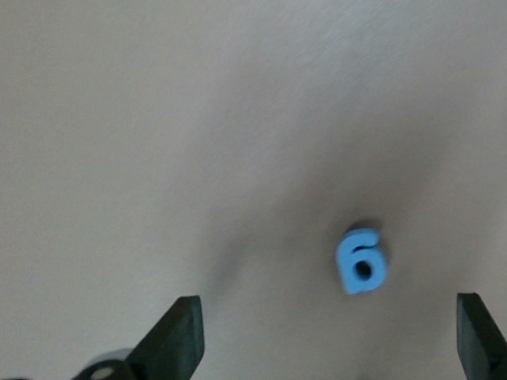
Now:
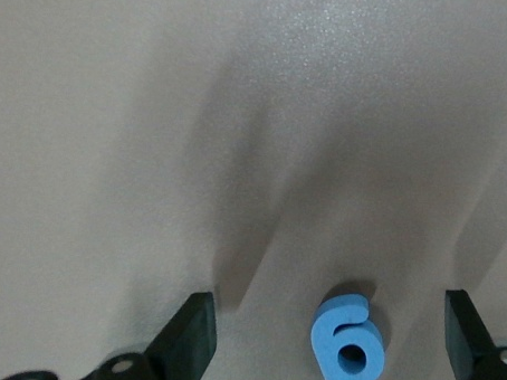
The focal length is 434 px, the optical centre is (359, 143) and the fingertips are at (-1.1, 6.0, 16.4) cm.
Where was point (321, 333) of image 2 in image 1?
[343, 251]
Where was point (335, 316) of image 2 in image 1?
[354, 241]
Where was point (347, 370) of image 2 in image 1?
[359, 278]
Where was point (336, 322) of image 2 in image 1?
[354, 244]
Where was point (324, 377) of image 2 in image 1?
[342, 282]
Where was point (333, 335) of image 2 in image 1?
[351, 253]
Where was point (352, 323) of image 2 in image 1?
[365, 246]
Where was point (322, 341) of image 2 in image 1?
[343, 257]
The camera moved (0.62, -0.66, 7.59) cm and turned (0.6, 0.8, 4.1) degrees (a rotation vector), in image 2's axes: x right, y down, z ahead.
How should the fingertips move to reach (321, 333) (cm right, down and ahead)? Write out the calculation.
In image 1: (343, 251)
Lens distortion: small
Corrected for the turn = (343, 251) rotated by (-0.6, -0.8, -4.1) degrees = (345, 257)
Shift in y = 257 − 333 = -76 px
Pixels from centre = 257 − 143 = 114 px
Depth = (focal length × move down − pixels from centre × move ahead) ÷ shift = (434 × (-0.66) − 114 × 7.59) ÷ (-76) = (-286.44 − 865.26) ÷ (-76) = -1151.7 ÷ (-76) = 15.2 cm
Right of the camera = (x − centre x) × depth ÷ focal length = (321 − 359) × 15.2 ÷ 434 = -1.3 cm
Down from the camera = (y − centre y) × depth ÷ focal length = (333 − 143) × 15.2 ÷ 434 = 6.7 cm
Offset = (right, down, depth) − fingertips = (-1.3, 6.7, 15.2) − (-1.1, 6.0, 16.4) = (-0.2, 0.7, -1.2) cm
Between the fingers? yes
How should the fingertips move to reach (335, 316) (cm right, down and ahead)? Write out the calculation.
In image 1: (354, 241)
Lens distortion: small
Corrected for the turn = (354, 241) rotated by (-0.6, -0.8, -4.1) degrees = (355, 246)
Shift in y = 246 − 316 = -70 px
Pixels from centre = 246 − 143 = 103 px
Depth = (focal length × move down − pixels from centre × move ahead) ÷ shift = (434 × (-0.66) − 103 × 7.59) ÷ (-70) = (-286.44 − 781.77) ÷ (-70) = -1068.21 ÷ (-70) = 15.3 cm
Right of the camera = (x − centre x) × depth ÷ focal length = (335 − 359) × 15.3 ÷ 434 = -0.8 cm
Down from the camera = (y − centre y) × depth ÷ focal length = (316 − 143) × 15.3 ÷ 434 = 6.1 cm
Offset = (right, down, depth) − fingertips = (-0.8, 6.1, 15.3) − (-1.1, 6.0, 16.4) = (0.3, 0.1, -1.1) cm
Between the fingers? yes
